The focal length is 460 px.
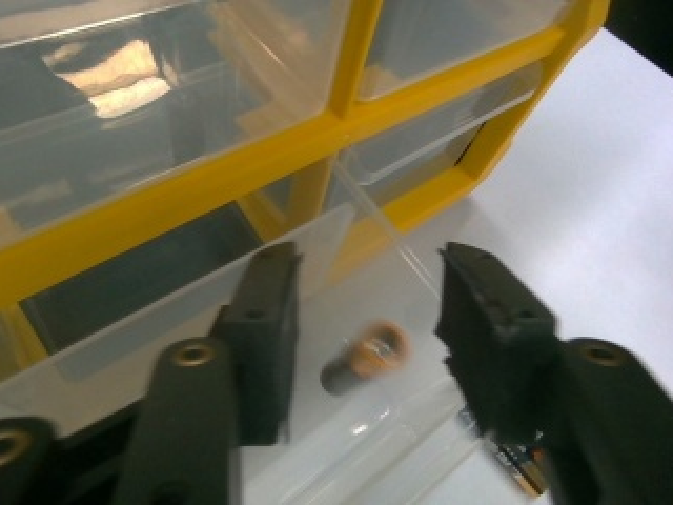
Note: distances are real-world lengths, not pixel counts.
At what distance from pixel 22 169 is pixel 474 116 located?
162mm

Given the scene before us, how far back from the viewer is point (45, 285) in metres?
0.108

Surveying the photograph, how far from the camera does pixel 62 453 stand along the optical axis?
59 mm

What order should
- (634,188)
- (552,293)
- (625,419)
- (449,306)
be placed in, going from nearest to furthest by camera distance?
1. (625,419)
2. (449,306)
3. (552,293)
4. (634,188)

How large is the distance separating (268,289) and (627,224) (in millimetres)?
316

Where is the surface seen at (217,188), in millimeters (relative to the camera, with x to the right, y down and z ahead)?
(-33, -18, 125)

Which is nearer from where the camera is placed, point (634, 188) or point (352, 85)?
point (352, 85)

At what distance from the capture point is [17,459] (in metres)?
0.053

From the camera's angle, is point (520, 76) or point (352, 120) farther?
point (520, 76)

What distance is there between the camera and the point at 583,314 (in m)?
0.273

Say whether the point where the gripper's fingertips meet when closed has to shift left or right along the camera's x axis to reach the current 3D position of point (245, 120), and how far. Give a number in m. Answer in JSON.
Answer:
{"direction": "left", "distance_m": 0.032}

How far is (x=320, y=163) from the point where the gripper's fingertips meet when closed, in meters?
0.057

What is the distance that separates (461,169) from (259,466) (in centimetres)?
19.6

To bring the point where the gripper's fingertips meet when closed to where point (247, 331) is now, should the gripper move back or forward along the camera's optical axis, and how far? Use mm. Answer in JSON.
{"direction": "back", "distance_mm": 39}

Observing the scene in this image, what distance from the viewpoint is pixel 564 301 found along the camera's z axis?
0.274 meters

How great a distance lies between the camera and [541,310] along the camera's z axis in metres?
0.078

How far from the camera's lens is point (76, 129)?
98 mm

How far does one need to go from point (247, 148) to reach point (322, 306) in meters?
0.126

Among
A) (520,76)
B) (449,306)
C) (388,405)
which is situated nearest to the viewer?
(449,306)

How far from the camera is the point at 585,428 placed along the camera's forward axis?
0.061m

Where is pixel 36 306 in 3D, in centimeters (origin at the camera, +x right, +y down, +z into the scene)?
(-13.6, 2.4, 20.3)

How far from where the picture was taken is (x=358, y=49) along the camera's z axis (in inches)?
4.76

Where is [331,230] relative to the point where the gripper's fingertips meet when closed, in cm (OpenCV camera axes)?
(-0.9, -1.5, 4.5)

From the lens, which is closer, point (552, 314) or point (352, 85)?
point (552, 314)

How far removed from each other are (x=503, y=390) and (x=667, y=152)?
38.6 cm

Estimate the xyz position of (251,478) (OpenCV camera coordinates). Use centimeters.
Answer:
(-3.6, 9.6, 19.3)

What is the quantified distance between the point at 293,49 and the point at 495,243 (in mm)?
208
